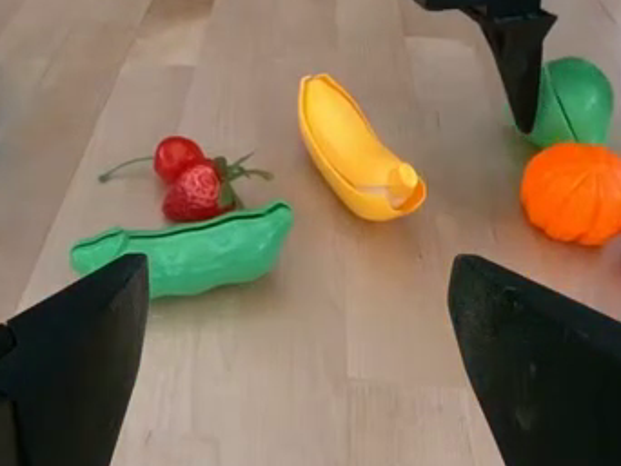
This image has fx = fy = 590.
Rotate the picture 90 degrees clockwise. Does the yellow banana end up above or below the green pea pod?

below

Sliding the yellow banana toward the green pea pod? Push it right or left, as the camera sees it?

left

